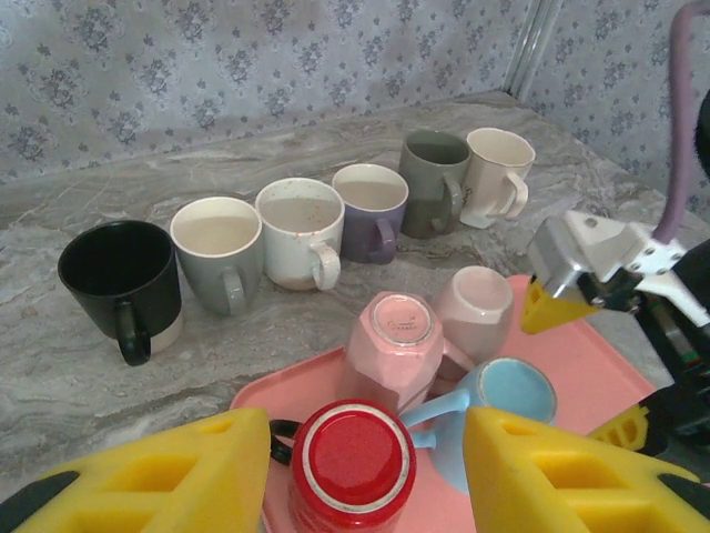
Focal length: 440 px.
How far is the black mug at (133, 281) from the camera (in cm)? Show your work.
Real size ≈ 12.2 cm
Edge pixels: (92, 229), (177, 337)
Size in pixels = √((177 - 92)² + (337 - 229)²) = 137 px
Distance from the camera = focal length · real size / size in pixels = 440 · 12.2 / 137 = 39.2 cm
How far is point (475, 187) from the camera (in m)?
0.53
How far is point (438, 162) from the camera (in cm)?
54.6
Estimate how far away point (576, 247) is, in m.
0.21
